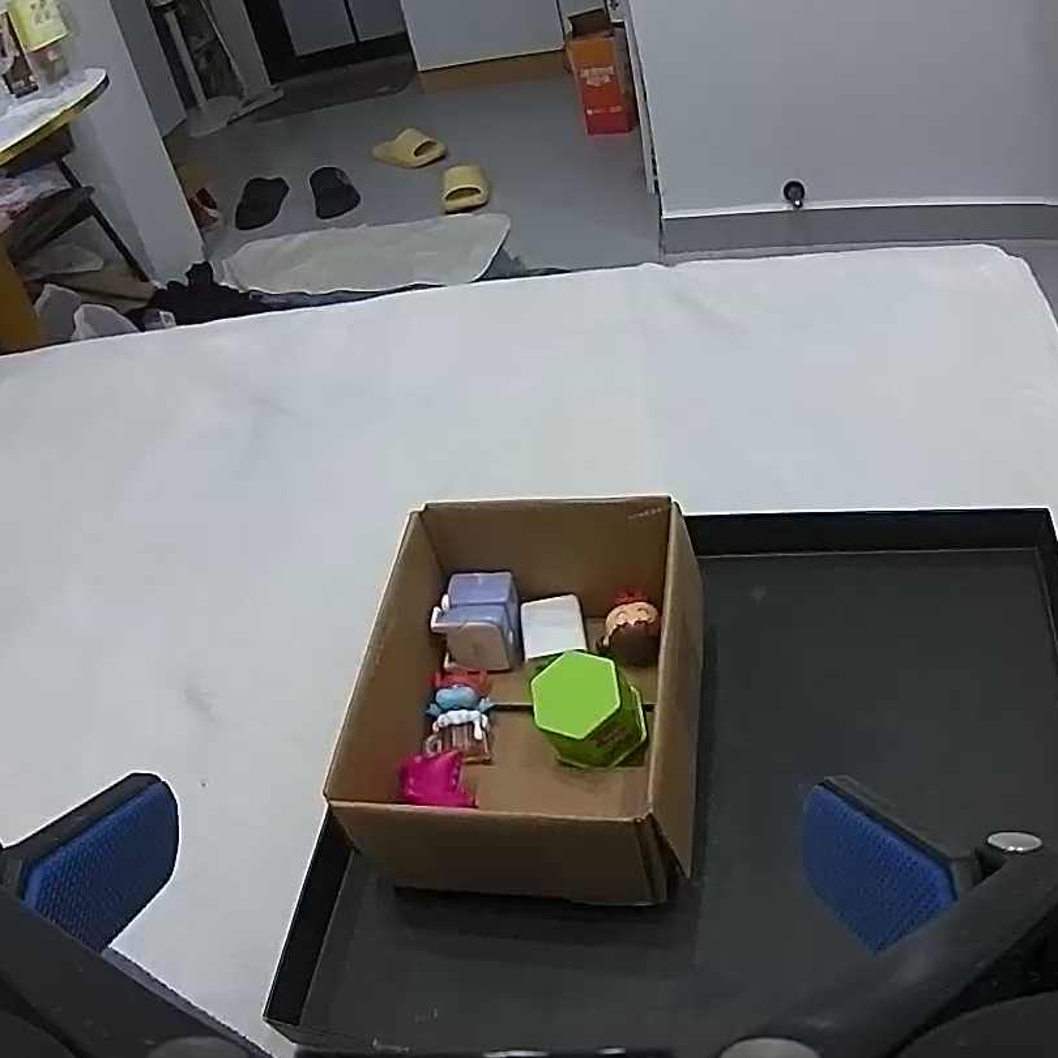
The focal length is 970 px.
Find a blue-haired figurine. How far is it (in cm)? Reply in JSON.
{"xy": [460, 707], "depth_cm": 50.1}
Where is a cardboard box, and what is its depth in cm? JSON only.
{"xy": [525, 844], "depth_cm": 38.7}
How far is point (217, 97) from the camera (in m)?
2.96
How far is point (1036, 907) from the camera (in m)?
0.07
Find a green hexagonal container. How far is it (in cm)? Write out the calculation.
Pixel: (587, 709)
Edges: (584, 651), (592, 769)
Apparent span = √((592 − 584)² + (769 − 651)²) = 118 px
Physical span ≈ 5.8 cm
Depth = focal length × physical span ÷ apparent span = 970 × 5.8 ÷ 118 = 47.7 cm
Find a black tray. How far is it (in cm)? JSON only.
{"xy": [878, 681], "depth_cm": 47.9}
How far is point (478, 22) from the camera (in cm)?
243.9
